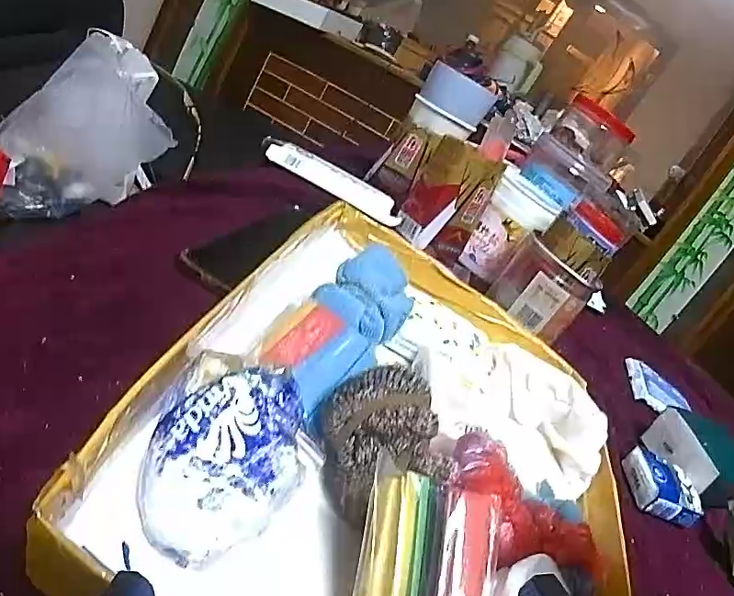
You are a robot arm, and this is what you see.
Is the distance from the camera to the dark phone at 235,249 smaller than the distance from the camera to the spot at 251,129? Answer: Yes.
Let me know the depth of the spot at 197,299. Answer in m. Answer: 0.300 metres.
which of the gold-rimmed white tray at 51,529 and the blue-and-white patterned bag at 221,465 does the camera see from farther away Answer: The blue-and-white patterned bag.
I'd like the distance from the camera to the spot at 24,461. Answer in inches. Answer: 6.6 inches.
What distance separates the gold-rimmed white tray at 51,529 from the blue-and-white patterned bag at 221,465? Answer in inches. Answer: 2.6 inches.
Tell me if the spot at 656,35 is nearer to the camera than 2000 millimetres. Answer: Yes.
